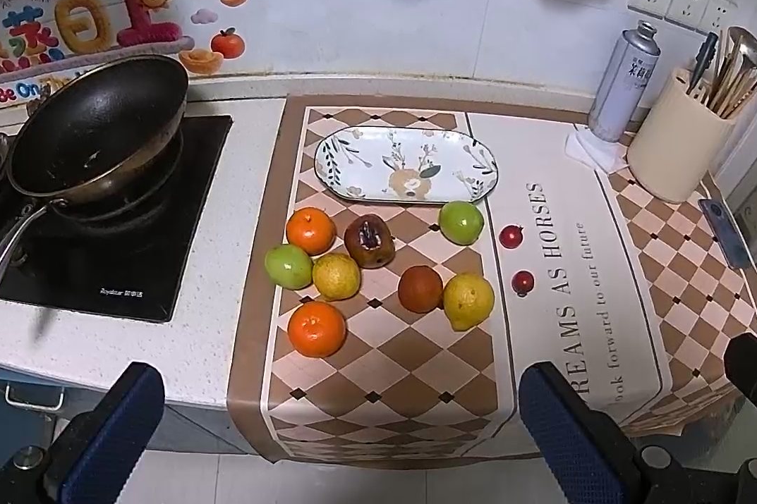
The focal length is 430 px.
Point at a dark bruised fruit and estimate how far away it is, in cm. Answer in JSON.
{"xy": [370, 241], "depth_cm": 51.6}
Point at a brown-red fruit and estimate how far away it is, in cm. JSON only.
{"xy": [420, 289], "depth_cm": 48.9}
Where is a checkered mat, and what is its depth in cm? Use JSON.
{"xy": [386, 359], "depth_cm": 48.6}
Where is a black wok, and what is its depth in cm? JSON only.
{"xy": [99, 125], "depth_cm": 64.3}
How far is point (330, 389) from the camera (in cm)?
46.7
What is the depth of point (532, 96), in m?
0.743
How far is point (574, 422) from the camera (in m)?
0.080
